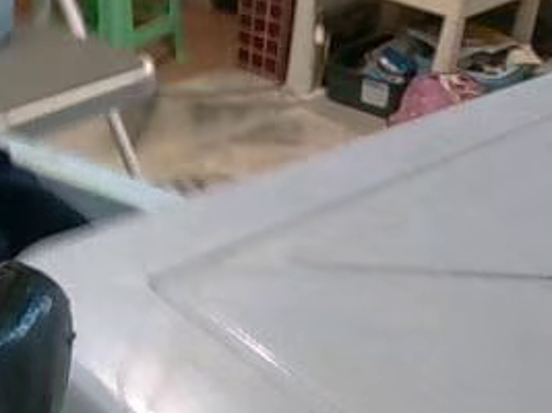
Would the spot at column 267, row 275 be more than 11 centimeters from the camera in this shot? Return a boolean.
True
Estimate the camera's range to the pale blue table at column 441, row 366. [cm] Round it. Leave out the unit.
17
What's the range from the camera to the spot at column 315, row 358? [cm] Round it. Leave out the unit.
17
farther from camera: the spot at column 513, row 100 or the spot at column 348, row 343?
spot at column 513, row 100
Please report how much more distance separates the camera from the spot at column 154, row 240 than from the spot at column 40, row 300. [cm] Round it. Leave out the unit.
11
Is the spot at column 381, row 195 less than 10 centimeters away from where the picture was taken? Return a boolean.
False
